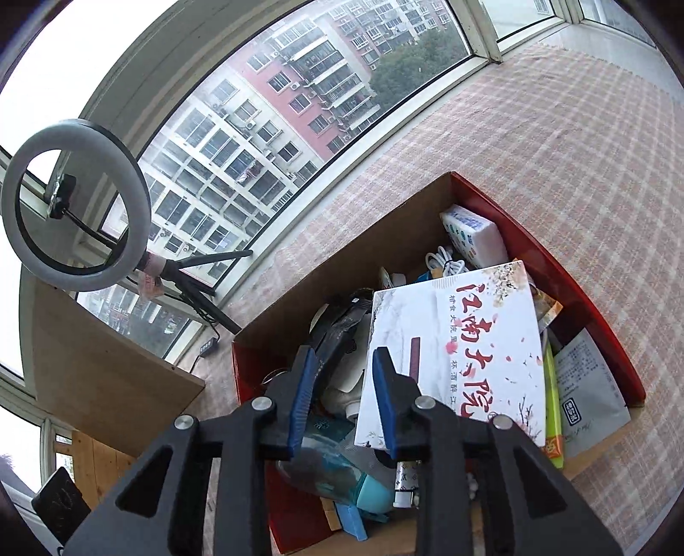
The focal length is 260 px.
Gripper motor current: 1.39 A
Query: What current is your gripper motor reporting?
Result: My gripper motor is reporting a current of 1.39 A.
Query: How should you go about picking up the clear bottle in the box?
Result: Grip it gently around its body so that the thin wall doesn't get crushed.
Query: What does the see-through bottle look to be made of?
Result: Clear plastic
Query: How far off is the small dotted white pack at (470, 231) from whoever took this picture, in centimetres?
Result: 18.6 centimetres
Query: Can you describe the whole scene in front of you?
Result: An open red box full of assorted items, including a white package with red Chinese characters, sits on a checked cloth by some windows. A ring light on a stand is next to it, and apartment buildings can be seen outside. The dark fingers of a gripper with blue tips reach in over the box.
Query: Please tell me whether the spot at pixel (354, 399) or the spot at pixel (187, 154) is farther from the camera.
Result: The spot at pixel (187, 154)
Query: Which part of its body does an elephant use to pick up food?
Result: Its trunk
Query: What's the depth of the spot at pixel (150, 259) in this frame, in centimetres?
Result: 28.7 centimetres
